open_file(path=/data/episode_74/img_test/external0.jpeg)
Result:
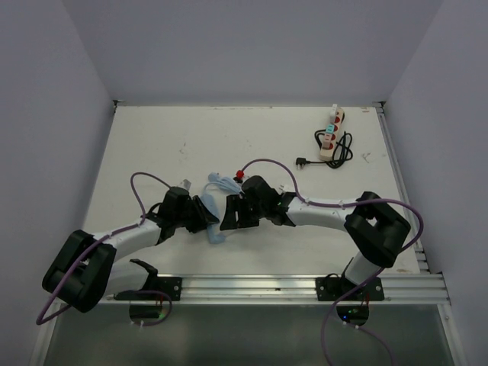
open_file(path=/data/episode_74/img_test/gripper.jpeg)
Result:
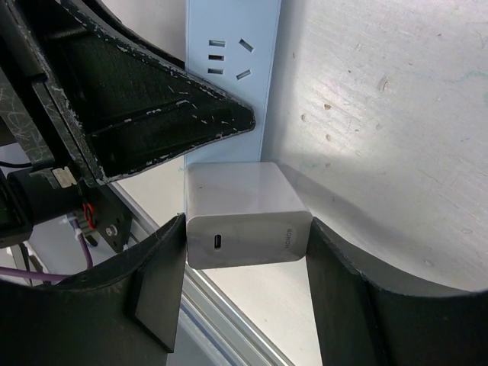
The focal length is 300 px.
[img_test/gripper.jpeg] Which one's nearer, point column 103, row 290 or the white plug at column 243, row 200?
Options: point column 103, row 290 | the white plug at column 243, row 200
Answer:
point column 103, row 290
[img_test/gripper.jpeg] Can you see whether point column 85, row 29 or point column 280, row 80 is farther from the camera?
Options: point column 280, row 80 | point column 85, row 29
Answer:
point column 280, row 80
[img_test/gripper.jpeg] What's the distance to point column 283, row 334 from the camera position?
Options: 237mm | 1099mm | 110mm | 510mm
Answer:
237mm
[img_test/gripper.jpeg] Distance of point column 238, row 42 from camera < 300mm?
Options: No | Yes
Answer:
Yes
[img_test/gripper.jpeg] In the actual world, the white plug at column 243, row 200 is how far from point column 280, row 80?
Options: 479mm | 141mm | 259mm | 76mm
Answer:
76mm
